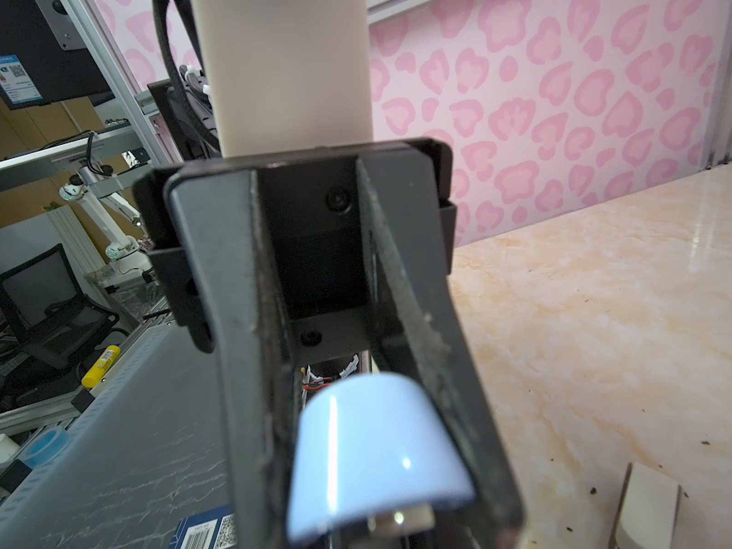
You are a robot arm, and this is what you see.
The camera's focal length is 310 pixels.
deeper of the point at 713,257 and the point at 465,183 ... the point at 465,183
camera-to-point at 728,46 distance ... 53.2 centimeters
the point at 713,257 to the point at 465,183 dist ... 37.7 centimeters
